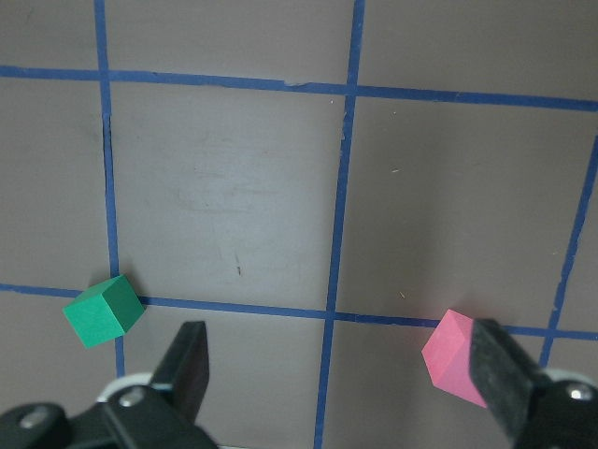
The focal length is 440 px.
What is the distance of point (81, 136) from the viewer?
0.439 metres

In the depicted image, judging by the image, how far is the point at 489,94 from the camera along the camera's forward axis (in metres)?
0.408

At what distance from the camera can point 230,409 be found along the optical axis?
1.711ft

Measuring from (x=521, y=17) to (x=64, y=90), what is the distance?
435 mm

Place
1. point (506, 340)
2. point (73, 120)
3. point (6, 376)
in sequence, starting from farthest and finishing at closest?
point (6, 376) > point (73, 120) > point (506, 340)

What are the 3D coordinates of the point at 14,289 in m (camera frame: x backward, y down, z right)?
(-0.491, 0.075, -0.330)

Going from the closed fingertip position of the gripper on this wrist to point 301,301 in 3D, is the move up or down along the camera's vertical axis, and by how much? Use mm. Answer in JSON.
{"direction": "down", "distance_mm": 47}

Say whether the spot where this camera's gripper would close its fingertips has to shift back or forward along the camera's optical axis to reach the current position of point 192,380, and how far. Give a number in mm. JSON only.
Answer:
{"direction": "back", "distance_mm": 34}

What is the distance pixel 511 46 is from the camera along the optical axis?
1.298 ft

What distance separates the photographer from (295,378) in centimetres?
50.5

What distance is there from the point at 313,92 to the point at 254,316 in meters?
0.247

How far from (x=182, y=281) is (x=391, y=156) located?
0.258 meters

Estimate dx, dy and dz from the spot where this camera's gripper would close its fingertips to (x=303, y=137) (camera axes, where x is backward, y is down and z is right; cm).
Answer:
(-26.9, -12.2, -1.5)

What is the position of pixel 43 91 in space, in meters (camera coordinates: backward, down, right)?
(-0.428, -0.130, -0.259)

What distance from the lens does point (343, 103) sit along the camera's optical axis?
417 millimetres

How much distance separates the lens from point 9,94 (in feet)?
1.411

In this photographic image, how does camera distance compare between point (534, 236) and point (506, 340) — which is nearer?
point (506, 340)

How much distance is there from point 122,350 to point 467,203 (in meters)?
0.416

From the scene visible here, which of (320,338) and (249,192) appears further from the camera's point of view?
(320,338)

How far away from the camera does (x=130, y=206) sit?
0.457 meters

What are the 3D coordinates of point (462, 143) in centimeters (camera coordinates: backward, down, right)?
(-42.2, -7.7, 15.0)

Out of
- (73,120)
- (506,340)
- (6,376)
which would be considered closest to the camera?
(506,340)

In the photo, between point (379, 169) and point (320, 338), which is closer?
point (379, 169)

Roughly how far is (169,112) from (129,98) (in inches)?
1.61

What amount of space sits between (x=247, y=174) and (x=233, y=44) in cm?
12.3

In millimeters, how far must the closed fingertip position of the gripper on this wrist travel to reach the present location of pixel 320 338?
341

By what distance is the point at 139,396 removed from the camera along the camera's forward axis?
100 mm
